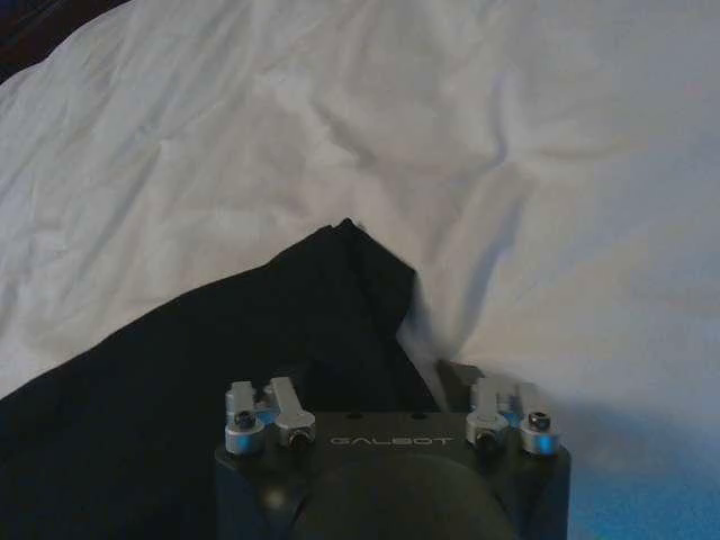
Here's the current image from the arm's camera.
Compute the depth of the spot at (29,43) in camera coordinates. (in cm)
243.0
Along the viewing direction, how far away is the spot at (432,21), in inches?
14.0
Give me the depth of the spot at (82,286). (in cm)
38.7
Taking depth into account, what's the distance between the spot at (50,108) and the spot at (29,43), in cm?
225.0
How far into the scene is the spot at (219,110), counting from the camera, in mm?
471
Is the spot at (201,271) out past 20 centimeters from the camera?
Yes
